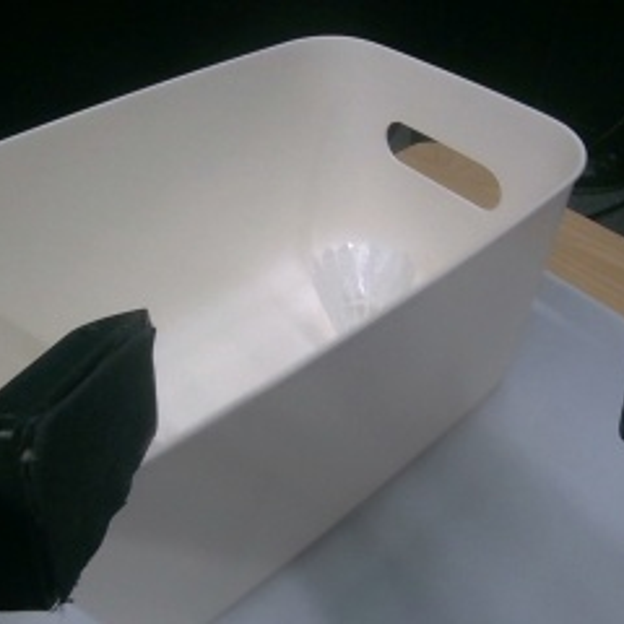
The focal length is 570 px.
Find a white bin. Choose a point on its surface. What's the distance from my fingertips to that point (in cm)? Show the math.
Where the fingertips would meet: pixel (376, 354), depth ≈ 11.2 cm
White bin: pixel (165, 204), depth ≈ 31.3 cm
Forward = object depth - fingertip depth = 31.3 - 11.2 = 20.1 cm
Right of the fingertips ≈ -10.1 cm
Down from the fingertips ≈ -6.9 cm
Total distance = sqrt(forward^2 + right^2 + down^2) = sqrt(20.1^2 + (-10.1)^2 + (-6.9)^2) = 23.5 cm
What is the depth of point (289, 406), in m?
0.16
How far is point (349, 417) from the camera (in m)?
0.20
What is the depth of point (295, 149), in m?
0.35
